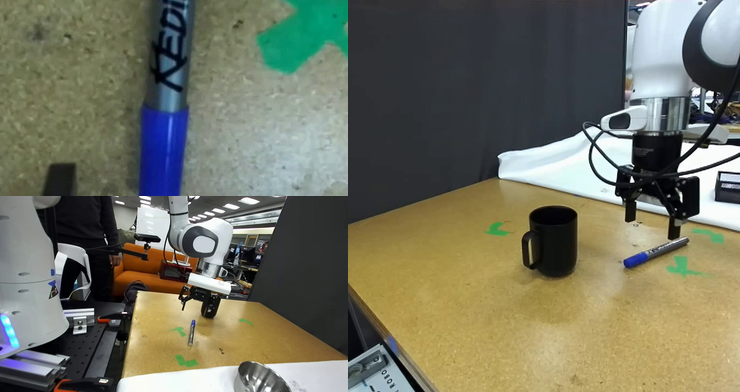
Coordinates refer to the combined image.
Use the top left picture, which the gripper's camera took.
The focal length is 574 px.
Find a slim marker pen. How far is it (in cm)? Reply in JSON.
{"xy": [173, 4], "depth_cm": 18.5}
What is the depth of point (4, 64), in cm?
20.6
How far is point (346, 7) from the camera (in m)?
0.205
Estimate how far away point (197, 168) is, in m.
0.226
